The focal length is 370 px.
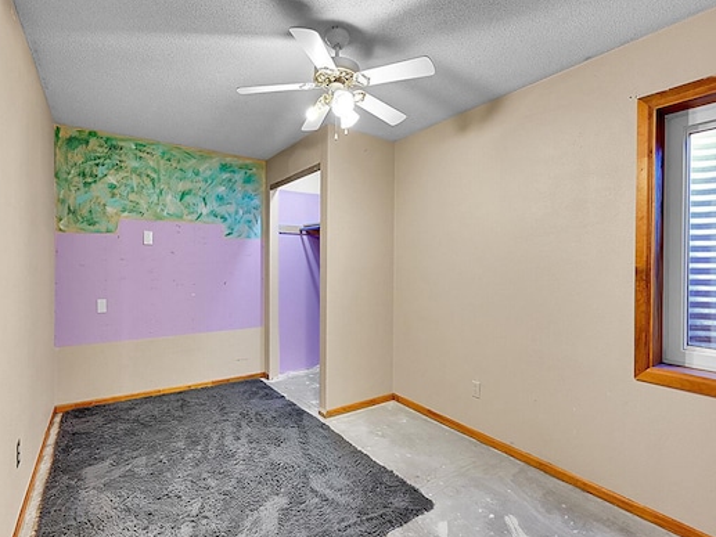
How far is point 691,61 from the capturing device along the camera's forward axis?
1726 mm

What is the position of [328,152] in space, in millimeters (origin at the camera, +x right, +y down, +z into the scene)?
(-234, -889, 2856)

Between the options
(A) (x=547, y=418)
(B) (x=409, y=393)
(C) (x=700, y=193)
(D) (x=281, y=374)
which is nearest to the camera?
(C) (x=700, y=193)

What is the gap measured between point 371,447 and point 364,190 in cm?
193

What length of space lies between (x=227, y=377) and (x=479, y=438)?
7.73ft

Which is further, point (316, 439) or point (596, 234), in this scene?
point (316, 439)

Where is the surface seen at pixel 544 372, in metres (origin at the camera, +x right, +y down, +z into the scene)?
(1.08, 0.61, 2.25)

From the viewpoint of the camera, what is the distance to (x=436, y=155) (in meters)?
2.90

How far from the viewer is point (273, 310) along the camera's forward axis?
376 centimetres

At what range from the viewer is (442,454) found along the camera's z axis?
2.39 meters

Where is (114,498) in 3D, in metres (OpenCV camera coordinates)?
(-1.24, 1.17, 1.83)

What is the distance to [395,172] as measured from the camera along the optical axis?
129 inches

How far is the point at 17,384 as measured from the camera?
1592 millimetres

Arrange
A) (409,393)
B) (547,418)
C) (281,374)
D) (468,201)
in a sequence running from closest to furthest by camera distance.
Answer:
1. (547,418)
2. (468,201)
3. (409,393)
4. (281,374)

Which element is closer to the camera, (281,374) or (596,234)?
(596,234)

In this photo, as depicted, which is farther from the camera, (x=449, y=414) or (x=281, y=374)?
(x=281, y=374)

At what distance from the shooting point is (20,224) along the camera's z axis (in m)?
1.65

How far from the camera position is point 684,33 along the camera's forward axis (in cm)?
174

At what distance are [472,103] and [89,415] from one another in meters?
3.61

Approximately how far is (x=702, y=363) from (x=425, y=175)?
1.98 metres

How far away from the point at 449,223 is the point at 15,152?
8.26ft

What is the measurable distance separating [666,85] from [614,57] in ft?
0.99

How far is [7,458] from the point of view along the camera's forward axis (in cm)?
141
